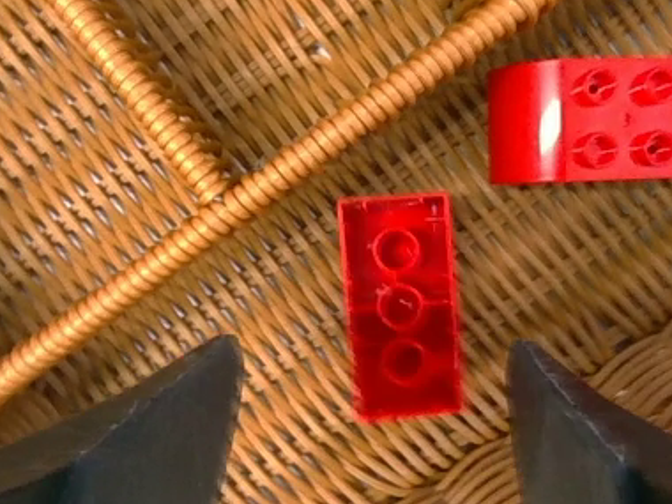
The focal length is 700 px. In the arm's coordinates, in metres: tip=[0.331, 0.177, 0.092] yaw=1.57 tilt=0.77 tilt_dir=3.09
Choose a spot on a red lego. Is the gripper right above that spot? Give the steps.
Red lego: at (400, 282)
Going straight down, the gripper lands at: (371, 314)
Error right in the picture ≈ 0.008 m
Error up in the picture ≈ 0.010 m
Picture right, in the arm's axes = (cos(yaw), sin(yaw)) = (cos(1.57), sin(1.57)) = (0.001, 1.000)
Picture up, in the arm's axes = (-sin(yaw), cos(yaw)) = (-1.000, 0.001)
Move = error right · picture right + error up · picture up = 0.008 · (0.001, 1.000) + 0.010 · (-1.000, 0.001) = (-0.010, 0.008) m
New position = tip + move = (0.331, 0.177) + (-0.010, 0.008) = (0.321, 0.185) m
Distance to move = √((-0.010)² + 0.008²) = 0.013 m
Lined up (within 0.02 m)? 0.013 < 0.02, so yes
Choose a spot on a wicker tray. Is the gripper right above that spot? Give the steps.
Wicker tray: at (105, 69)
Going straight down, the gripper lands at: (371, 314)
Error right in the picture ≈ -0.060 m
Error up in the picture ≈ 0.063 m
Picture right, in the arm's axes = (cos(yaw), sin(yaw)) = (cos(1.57), sin(1.57)) = (0.001, 1.000)
Picture up, in the arm's axes = (-sin(yaw), cos(yaw)) = (-1.000, 0.001)
Move = error right · picture right + error up · picture up = -0.060 · (0.001, 1.000) + 0.063 · (-1.000, 0.001) = (-0.063, -0.060) m
New position = tip + move = (0.331, 0.177) + (-0.063, -0.060) = (0.268, 0.117) m
Distance to move = √((-0.063)² + (-0.060)²) = 0.087 m
Lined up (within 0.02 m)? 0.087 ≥ 0.02, so no
